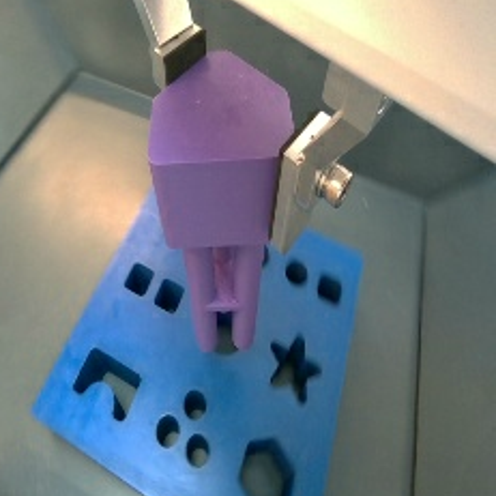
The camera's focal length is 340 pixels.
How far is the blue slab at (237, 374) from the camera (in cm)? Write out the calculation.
Real size: about 22.8 cm
Opposite edges: (72, 337), (338, 397)
Size in pixels = sqrt((338 - 72)^2 + (397 - 337)^2) = 273 px
Distance = focal length * real size / size in pixels = 340 * 22.8 / 273 = 28.4 cm
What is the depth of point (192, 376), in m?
0.278
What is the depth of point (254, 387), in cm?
27.6
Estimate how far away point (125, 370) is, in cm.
28.8
